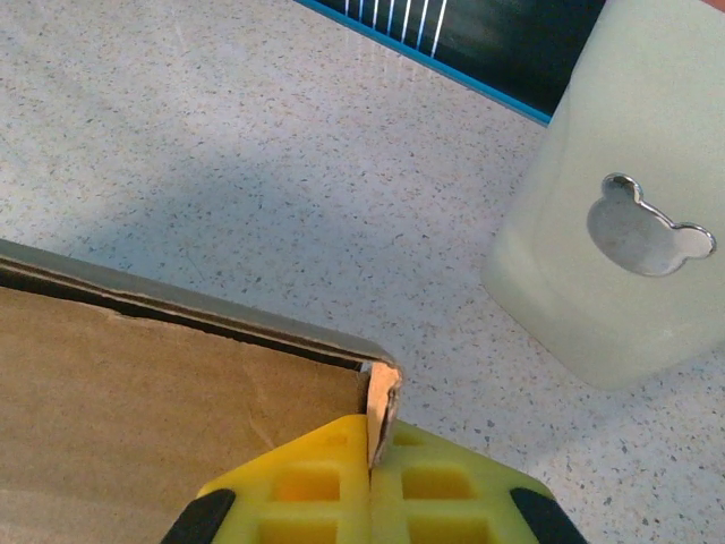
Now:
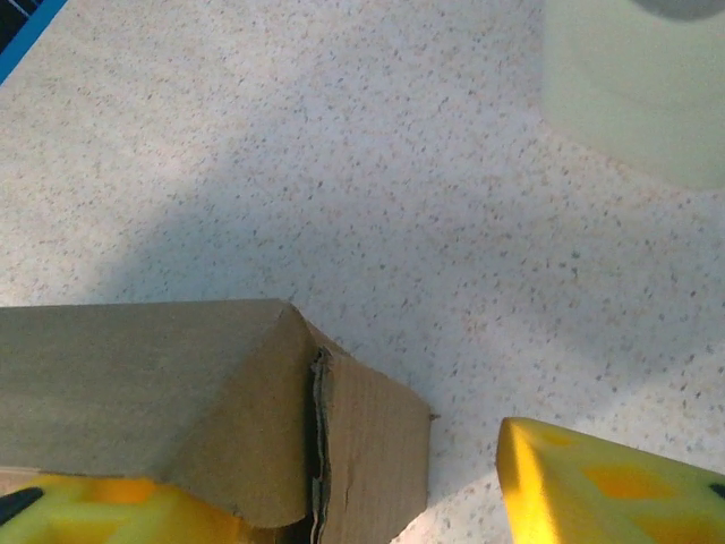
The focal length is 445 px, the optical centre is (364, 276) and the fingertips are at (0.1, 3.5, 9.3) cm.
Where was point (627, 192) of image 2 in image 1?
[541, 373]
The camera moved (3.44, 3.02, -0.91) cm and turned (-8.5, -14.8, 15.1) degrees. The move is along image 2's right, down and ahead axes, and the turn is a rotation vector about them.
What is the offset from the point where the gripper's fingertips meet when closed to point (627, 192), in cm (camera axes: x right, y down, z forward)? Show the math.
Match in image 1: (541, 373)
Lens distortion: small
Without the rotation = (541, 373) rotated by (8.5, 14.8, -15.1) degrees = (702, 243)
Disparity in x = 702 − 627 = 75 px
Pixels from centre = 702 − 364 = 338 px
Depth = (focal length × move right − pixels from centre × move ahead) ÷ disparity = (445 × 3.44 − 338 × (-0.91)) ÷ 75 = (1530.8 − (-307.58)) ÷ 75 = 1838.38 ÷ 75 = 24.5 cm
Right of the camera = (x − centre x) × depth ÷ focal length = (627 − 364) × 24.5 ÷ 445 = 14.5 cm
Down from the camera = (y − centre y) × depth ÷ focal length = (192 − 276) × 24.5 ÷ 445 = -4.6 cm
Offset = (right, down, depth) − fingertips = (14.5, -4.6, 24.5) − (0.1, 3.5, 9.3) = (14.4, -8.1, 15.2) cm
Between the fingers? no
